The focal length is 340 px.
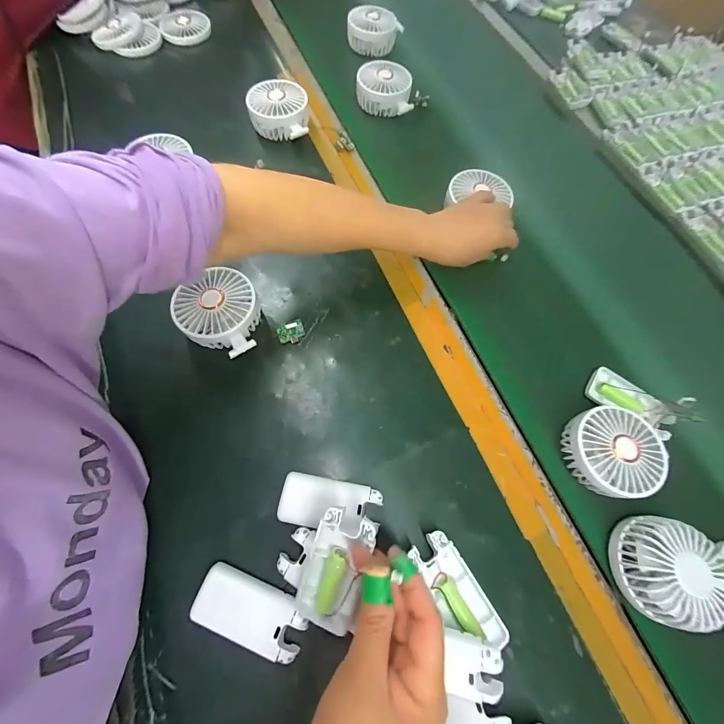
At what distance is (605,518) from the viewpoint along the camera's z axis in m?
0.33

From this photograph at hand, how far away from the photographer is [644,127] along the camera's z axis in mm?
543

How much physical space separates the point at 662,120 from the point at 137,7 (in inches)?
35.87

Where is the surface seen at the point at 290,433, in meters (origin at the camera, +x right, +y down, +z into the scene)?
(-0.074, 0.074, 0.349)

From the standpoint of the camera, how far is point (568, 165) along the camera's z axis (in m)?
0.55

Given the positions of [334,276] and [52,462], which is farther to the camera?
[334,276]

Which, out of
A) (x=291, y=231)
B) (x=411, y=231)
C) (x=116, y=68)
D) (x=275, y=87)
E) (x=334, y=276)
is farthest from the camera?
(x=116, y=68)

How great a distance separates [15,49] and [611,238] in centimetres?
97.4

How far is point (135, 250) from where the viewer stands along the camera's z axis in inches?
8.90

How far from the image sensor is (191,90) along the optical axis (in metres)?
0.61

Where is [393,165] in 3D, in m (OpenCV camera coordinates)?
(0.069, -0.428, 0.732)

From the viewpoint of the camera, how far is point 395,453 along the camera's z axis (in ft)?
1.12

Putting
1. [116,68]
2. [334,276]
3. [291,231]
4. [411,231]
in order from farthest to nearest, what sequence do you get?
[116,68]
[334,276]
[411,231]
[291,231]

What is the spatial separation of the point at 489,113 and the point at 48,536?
2.677 feet

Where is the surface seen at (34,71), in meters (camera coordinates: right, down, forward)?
(-0.529, -0.469, 0.542)

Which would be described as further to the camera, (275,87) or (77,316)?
(275,87)

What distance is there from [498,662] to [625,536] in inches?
6.99

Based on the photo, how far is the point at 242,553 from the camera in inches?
12.03

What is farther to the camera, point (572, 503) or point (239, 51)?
point (239, 51)

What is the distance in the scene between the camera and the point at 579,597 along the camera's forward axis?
301mm

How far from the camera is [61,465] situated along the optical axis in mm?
226

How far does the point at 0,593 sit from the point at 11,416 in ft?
0.33

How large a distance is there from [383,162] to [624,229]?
0.48m
